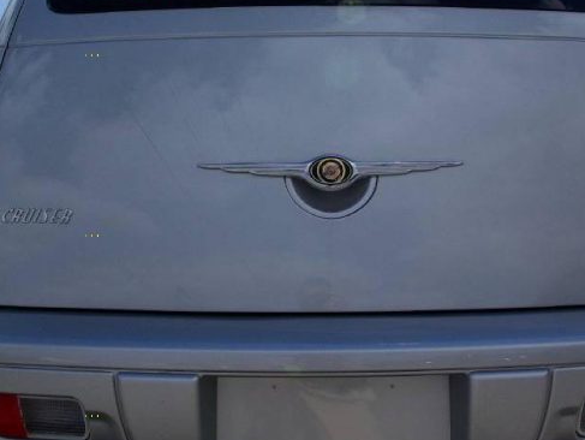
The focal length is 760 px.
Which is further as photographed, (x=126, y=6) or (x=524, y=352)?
(x=126, y=6)

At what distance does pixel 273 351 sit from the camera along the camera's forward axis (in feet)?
4.46

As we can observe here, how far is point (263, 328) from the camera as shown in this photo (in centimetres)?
141

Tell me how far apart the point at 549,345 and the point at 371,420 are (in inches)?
13.5

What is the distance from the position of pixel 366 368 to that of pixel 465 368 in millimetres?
174

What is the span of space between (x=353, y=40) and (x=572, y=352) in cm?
71

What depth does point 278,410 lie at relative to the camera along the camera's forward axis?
1.38 meters

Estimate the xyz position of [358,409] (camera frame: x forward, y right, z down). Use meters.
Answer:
(1.38, 0.12, 0.34)

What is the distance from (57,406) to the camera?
145cm

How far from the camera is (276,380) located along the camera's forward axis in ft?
4.51

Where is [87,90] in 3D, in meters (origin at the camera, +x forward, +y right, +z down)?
(1.54, -0.41, -0.26)

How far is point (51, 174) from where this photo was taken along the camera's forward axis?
1.51m

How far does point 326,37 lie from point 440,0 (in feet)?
0.87

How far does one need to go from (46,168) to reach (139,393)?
0.48 metres

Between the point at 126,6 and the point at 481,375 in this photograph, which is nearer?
the point at 481,375

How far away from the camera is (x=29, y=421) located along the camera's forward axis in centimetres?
148

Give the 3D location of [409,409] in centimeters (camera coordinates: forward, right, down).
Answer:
(138, 21, 34)

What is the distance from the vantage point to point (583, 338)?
53.8 inches

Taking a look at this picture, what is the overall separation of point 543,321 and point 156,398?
0.71 meters

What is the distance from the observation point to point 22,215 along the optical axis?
1.51 m
